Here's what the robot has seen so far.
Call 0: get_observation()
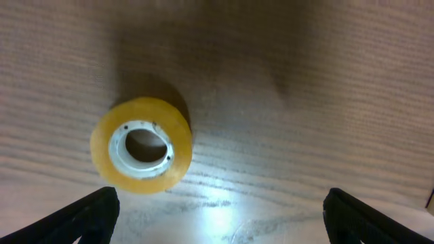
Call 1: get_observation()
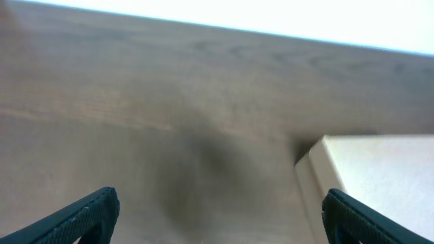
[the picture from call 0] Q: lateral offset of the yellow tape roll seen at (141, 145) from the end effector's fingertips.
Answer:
48 millimeters left
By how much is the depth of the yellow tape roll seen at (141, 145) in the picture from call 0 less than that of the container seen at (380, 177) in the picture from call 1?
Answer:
127 millimeters
